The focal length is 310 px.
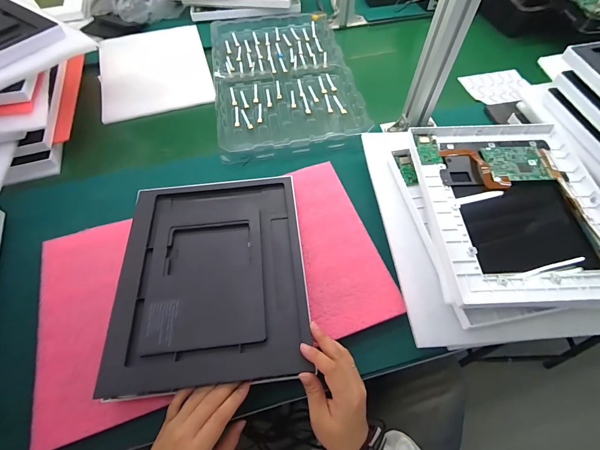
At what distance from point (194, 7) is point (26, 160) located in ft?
2.05

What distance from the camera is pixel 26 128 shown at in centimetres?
55.0

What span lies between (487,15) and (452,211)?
693mm

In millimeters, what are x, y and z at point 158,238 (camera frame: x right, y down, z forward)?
(-208, 19, 456)

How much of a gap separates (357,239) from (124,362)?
0.35 metres

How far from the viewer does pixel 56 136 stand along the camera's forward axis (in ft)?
1.97

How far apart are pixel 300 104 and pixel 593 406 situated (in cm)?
141.0

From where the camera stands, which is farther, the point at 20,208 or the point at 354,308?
the point at 20,208

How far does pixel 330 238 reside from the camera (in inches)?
19.33

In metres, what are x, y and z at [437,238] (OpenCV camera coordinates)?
(0.191, 0.018, 0.431)

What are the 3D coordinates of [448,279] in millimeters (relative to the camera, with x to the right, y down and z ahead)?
(191, 70, 399)

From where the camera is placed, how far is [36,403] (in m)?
0.37

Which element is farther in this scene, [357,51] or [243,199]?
[357,51]

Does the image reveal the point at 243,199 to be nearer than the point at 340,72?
Yes

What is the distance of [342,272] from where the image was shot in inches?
18.32

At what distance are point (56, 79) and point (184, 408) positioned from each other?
71.4 centimetres

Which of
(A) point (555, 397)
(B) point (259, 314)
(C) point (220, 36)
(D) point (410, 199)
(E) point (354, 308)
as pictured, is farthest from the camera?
(A) point (555, 397)

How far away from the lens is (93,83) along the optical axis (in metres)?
0.71

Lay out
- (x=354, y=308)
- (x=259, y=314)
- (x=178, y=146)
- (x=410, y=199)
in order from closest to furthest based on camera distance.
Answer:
1. (x=259, y=314)
2. (x=354, y=308)
3. (x=410, y=199)
4. (x=178, y=146)

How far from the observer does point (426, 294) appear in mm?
415

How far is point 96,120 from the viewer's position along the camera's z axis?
0.65 m

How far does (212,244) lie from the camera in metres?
0.46

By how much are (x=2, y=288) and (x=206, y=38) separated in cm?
70.1
